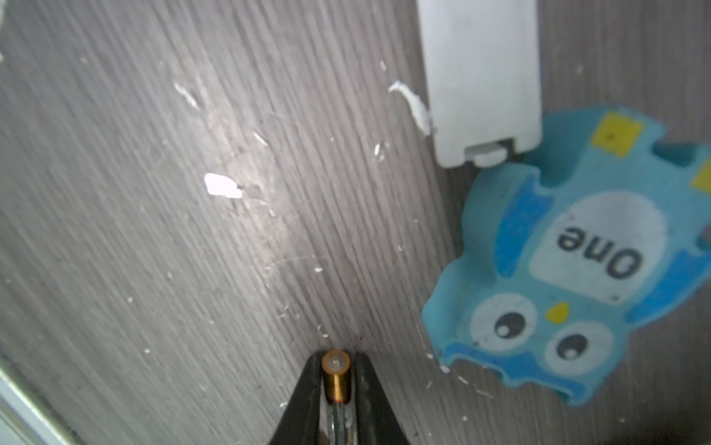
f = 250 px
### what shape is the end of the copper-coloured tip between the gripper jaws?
round

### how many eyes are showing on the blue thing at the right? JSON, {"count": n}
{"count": 2}

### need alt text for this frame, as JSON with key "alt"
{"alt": "Wrist camera view of a grey wood-grain surface with a blue owl-shaped item reading 'one', a white plastic piece and scattered white scraps, with dark gripper jaws at the bottom."}

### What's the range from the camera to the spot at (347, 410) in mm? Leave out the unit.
89

